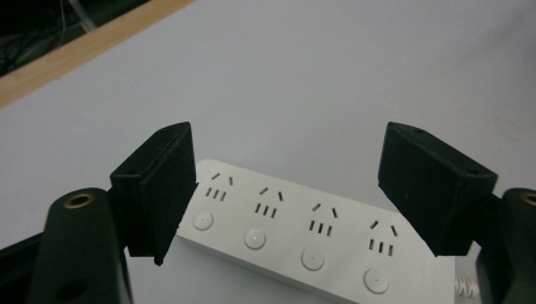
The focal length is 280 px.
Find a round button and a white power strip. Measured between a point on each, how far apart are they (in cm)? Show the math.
Round button: pixel (377, 281), depth ≈ 17.7 cm
White power strip: pixel (338, 246), depth ≈ 19.1 cm
Gap in the image plane ≈ 2.9 cm
Depth gap = 19.1 − 17.7 = 1.4 cm
Total distance = √(gap in the image plane² + depth gap²) = √(2.9² + 1.4²) = 3.2 cm
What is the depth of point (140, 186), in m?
0.07
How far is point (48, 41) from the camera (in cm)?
135.0
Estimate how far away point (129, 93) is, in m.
0.33
